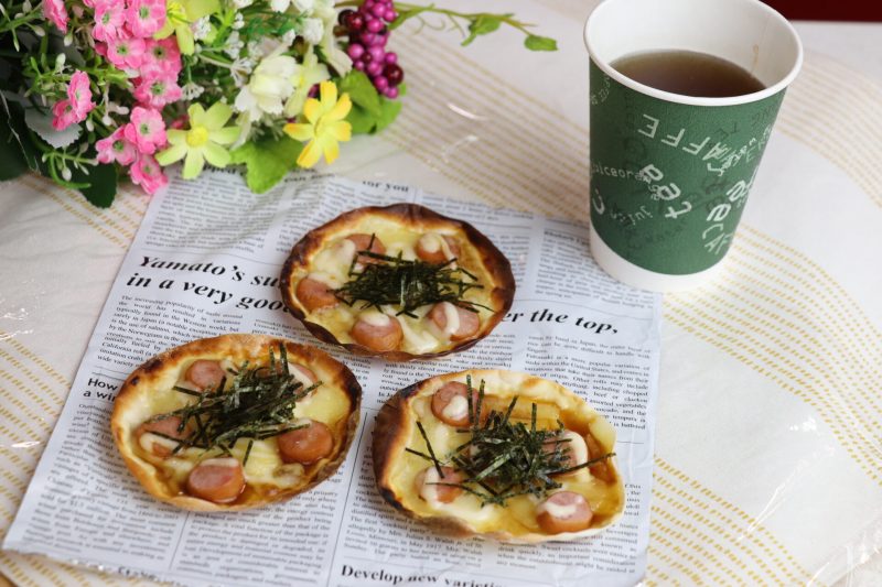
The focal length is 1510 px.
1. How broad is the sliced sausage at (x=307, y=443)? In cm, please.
2.0 cm.
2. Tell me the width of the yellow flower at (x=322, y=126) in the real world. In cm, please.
3.6 cm.
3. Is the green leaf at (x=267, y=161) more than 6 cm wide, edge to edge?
No.
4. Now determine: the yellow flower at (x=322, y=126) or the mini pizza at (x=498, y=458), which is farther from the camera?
The yellow flower.
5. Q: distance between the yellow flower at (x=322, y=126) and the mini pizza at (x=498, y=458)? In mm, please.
191 mm.
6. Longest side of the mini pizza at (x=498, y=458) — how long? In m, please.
0.089 m.
